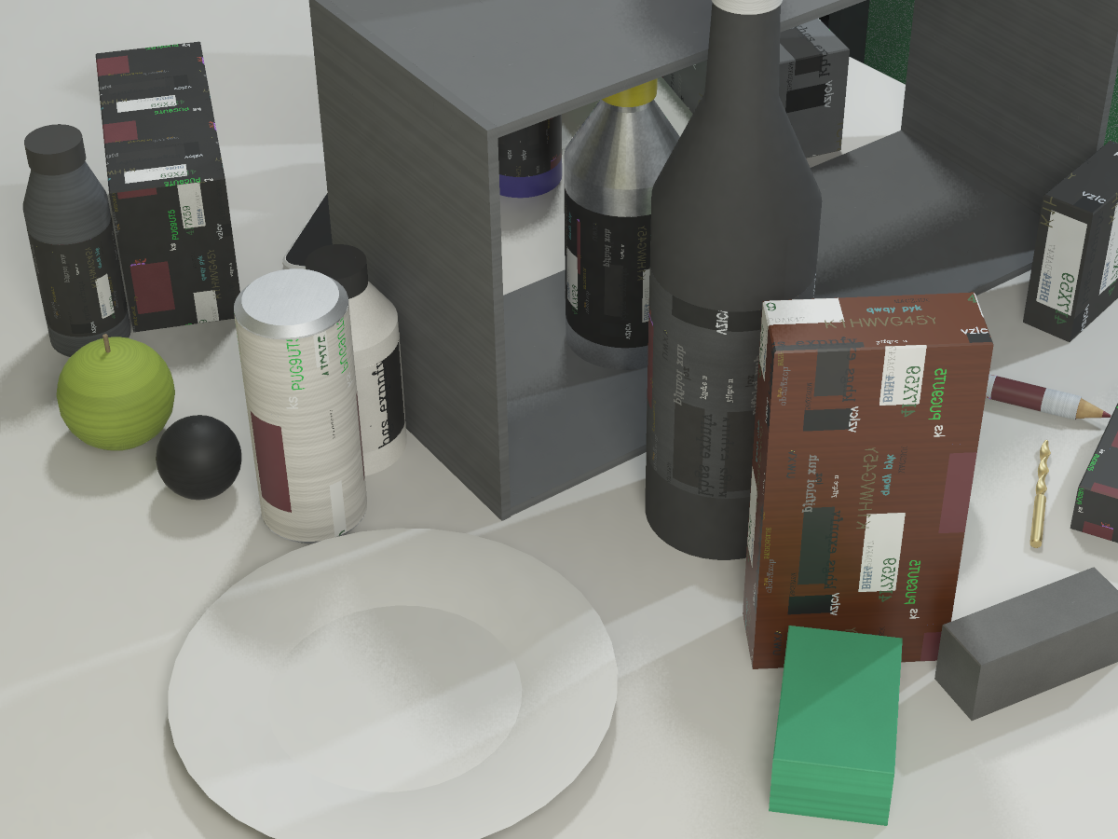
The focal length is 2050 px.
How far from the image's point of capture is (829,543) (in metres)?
0.899

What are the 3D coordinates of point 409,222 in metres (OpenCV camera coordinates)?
(-0.072, -0.095, 0.987)

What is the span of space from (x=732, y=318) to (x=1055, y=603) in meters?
0.196

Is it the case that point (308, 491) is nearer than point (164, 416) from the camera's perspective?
Yes

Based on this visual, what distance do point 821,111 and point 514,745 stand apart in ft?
1.735

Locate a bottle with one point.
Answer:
(72, 241)

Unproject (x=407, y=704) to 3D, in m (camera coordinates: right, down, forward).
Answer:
(-0.068, 0.128, 0.927)

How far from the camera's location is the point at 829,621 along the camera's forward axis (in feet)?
3.049

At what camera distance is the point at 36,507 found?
3.414 feet

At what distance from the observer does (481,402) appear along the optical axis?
99.6 centimetres

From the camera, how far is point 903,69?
2874mm

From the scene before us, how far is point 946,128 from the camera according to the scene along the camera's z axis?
126.8cm

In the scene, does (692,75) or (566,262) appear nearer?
(566,262)

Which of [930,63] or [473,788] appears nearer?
[473,788]

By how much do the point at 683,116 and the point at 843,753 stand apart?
1.900ft

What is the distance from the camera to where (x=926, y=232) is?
121.5 centimetres

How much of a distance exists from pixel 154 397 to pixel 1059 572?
1.510 feet

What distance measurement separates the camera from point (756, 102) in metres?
0.870
